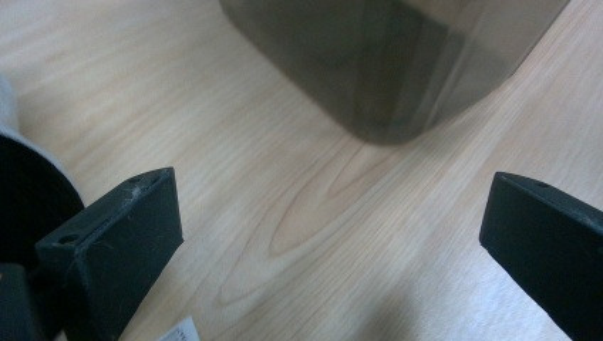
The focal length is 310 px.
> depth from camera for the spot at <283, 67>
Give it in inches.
About 8.1 in.
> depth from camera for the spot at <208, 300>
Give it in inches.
About 4.9 in.
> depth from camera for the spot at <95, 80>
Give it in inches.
About 8.2 in.
